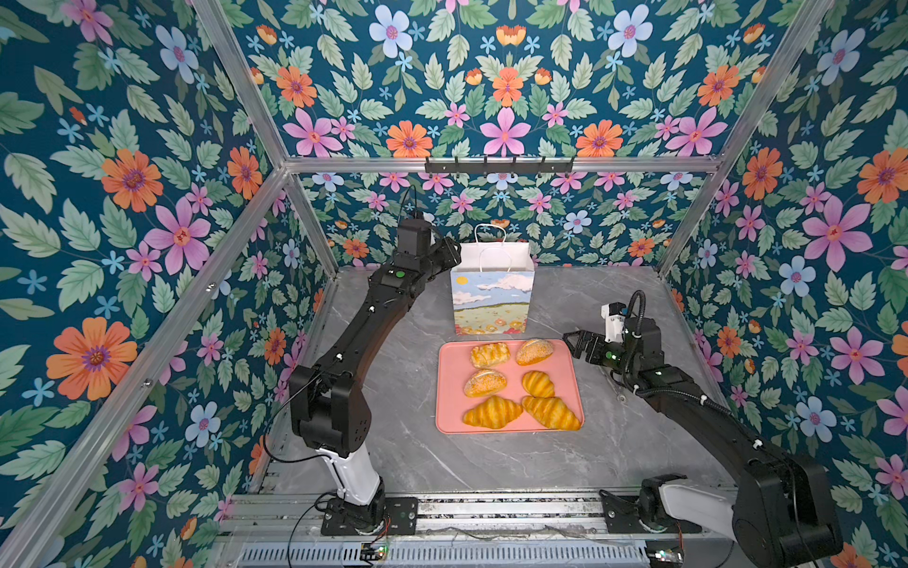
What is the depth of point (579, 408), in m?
0.90
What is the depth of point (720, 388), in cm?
99.8
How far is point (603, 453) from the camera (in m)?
0.84
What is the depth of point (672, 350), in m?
1.02
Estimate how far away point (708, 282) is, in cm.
103.8
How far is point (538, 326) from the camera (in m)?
1.08
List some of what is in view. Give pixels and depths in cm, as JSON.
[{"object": "braided bread loaf", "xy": [483, 356], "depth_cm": 96.3}]
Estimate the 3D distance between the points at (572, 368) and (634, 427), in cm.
20.9
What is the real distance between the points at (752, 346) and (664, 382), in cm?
46.1
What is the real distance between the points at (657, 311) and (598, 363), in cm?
47.0
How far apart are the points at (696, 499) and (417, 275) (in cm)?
60.2
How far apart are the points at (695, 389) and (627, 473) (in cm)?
35.0
